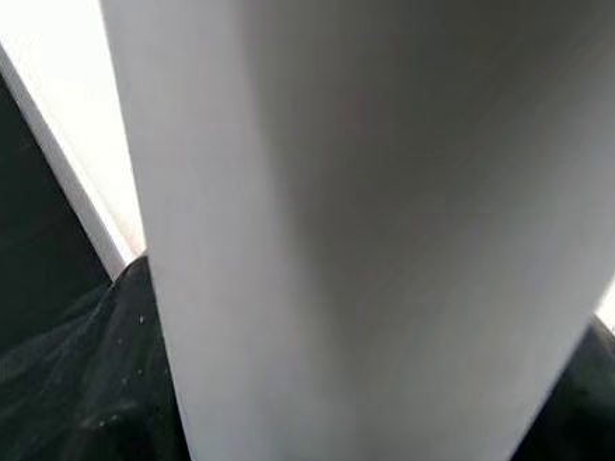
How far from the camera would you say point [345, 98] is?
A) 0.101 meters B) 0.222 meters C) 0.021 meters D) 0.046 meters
D

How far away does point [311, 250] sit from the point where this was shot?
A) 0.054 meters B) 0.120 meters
A

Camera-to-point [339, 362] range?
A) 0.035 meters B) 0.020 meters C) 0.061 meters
C

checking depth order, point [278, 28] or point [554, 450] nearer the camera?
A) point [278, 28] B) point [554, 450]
A

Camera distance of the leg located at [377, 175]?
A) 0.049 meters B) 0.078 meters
A

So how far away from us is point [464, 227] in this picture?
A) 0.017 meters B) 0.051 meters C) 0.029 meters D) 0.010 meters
B

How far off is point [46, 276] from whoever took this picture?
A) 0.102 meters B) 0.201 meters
B

